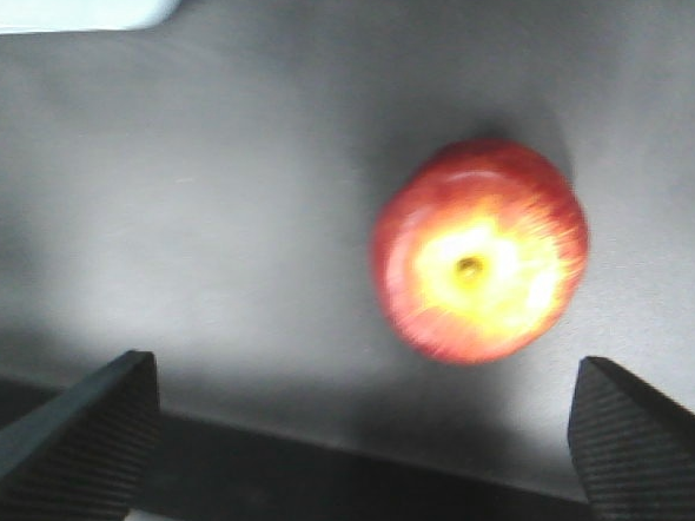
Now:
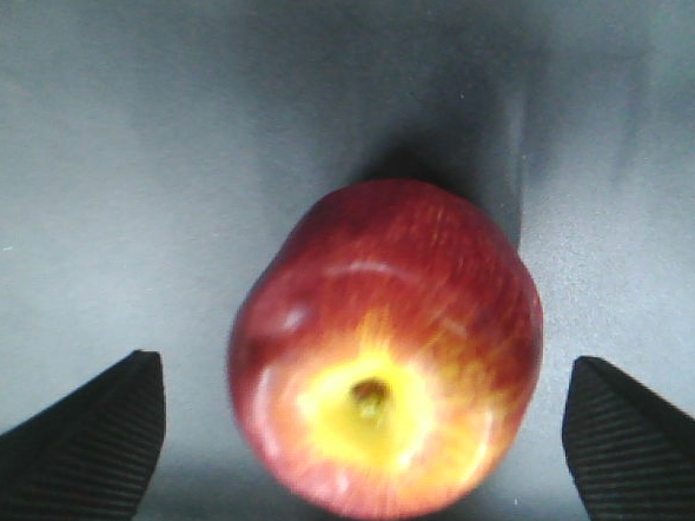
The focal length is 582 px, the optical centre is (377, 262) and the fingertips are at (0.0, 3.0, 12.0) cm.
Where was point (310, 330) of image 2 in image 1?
[441, 209]
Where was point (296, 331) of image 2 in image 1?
[431, 210]
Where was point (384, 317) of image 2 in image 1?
[494, 202]
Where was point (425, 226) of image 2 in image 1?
[522, 156]
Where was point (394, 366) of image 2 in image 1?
[497, 235]
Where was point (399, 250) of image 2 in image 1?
[506, 166]
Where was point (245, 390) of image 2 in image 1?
[386, 253]
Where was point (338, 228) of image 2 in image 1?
[464, 152]
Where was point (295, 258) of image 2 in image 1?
[433, 168]
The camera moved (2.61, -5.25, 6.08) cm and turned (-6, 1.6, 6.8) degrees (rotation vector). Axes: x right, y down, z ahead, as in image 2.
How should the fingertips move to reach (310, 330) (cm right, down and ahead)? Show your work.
Match in image 1: (441, 209)
Lens distortion: small
Corrected for the turn = (441, 209) rotated by (6, -1.6, -6.8) degrees = (415, 141)
Parallax in y = 141 − 330 = -189 px
Pixels from centre = 141 − 262 = -121 px
Depth = (focal length × move down − pixels from centre × move ahead) / parallax = (582 × (-5.25) − (-121) × 6.08) / (-189) = (-3055.5 − (-735.68)) / (-189) = -2319.82 / (-189) = 12.3 cm
Right of the camera = (x − centre x) × depth / focal length = (310 − 377) × 12.3 / 582 = -1.4 cm
Down from the camera = (y − centre y) × depth / focal length = (330 − 262) × 12.3 / 582 = 1.4 cm
Offset = (right, down, depth) − fingertips = (-1.4, 1.4, 12.3) − (0.0, 3.0, 12.0) = (-1.4, -1.6, 0.3) cm
Between the fingers? maybe
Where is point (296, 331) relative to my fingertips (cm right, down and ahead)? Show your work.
Match in image 1: (431, 210)
Lens distortion: small
Corrected for the turn = (431, 210) rotated by (6, -1.6, -6.8) degrees = (405, 143)
Parallax in y = 143 − 331 = -188 px
Pixels from centre = 143 − 262 = -119 px
Depth = (focal length × move down − pixels from centre × move ahead) / parallax = (582 × (-5.25) − (-119) × 6.08) / (-188) = (-3055.5 − (-723.52)) / (-188) = -2331.98 / (-188) = 12.4 cm
Right of the camera = (x − centre x) × depth / focal length = (296 − 377) × 12.4 / 582 = -1.7 cm
Down from the camera = (y − centre y) × depth / focal length = (331 − 262) × 12.4 / 582 = 1.5 cm
Offset = (right, down, depth) − fingertips = (-1.7, 1.5, 12.4) − (0.0, 3.0, 12.0) = (-1.7, -1.5, 0.4) cm
Between the fingers? maybe
